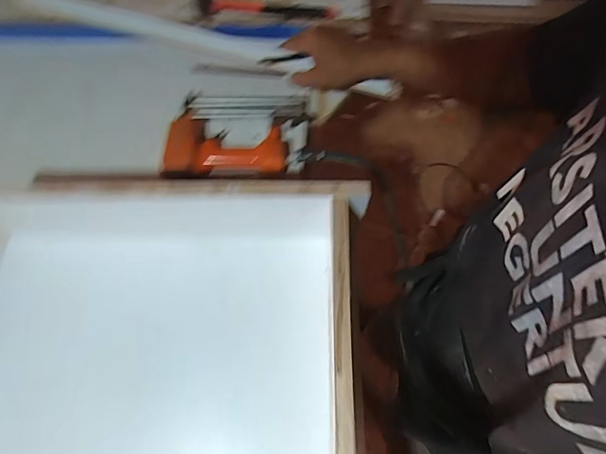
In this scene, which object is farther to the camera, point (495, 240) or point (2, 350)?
point (2, 350)

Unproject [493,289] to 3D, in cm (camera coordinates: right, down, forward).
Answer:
(16.0, 5.1, 34.7)

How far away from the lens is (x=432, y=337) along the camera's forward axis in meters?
0.496

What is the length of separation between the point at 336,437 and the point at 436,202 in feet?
3.937

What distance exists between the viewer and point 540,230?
27.9cm

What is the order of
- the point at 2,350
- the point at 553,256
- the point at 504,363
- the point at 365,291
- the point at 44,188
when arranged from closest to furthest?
the point at 553,256 < the point at 504,363 < the point at 44,188 < the point at 2,350 < the point at 365,291

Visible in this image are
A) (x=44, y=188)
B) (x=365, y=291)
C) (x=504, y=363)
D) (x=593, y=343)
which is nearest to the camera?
(x=593, y=343)

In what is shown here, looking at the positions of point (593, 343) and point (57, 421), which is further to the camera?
point (57, 421)

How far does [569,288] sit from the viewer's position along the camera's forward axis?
0.803 feet

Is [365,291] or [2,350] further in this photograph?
[365,291]

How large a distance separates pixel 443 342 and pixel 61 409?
603mm

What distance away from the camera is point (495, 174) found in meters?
1.442

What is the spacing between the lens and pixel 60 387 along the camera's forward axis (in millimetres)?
648

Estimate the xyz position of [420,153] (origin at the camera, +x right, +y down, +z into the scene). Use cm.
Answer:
(45.0, -28.6, 153.9)

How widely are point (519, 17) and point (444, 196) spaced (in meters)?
0.878

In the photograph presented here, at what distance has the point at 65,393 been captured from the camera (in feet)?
2.137

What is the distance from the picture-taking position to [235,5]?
72.1 cm

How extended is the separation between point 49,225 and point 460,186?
4.355 ft

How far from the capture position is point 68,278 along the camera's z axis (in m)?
0.613

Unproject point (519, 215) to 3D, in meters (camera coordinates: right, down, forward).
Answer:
(0.166, -0.010, 0.314)

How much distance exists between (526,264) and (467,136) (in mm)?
1360

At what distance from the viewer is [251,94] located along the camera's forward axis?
67.9 centimetres

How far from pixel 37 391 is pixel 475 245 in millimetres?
684
